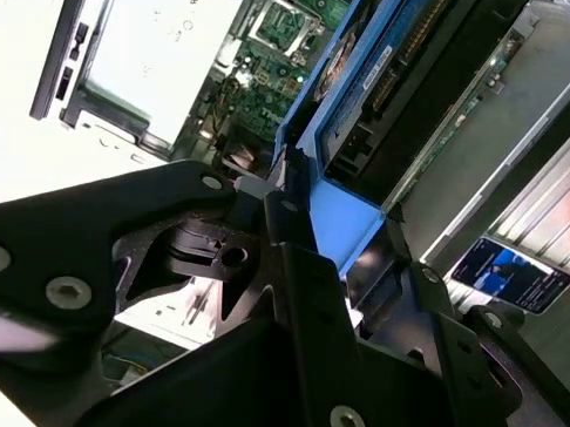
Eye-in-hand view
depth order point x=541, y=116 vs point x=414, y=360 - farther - point x=541, y=116
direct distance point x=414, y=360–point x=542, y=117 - 12 inches
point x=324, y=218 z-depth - 6 inches
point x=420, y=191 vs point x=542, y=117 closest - point x=542, y=117
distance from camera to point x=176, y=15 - 13 inches
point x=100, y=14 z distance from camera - 13 inches
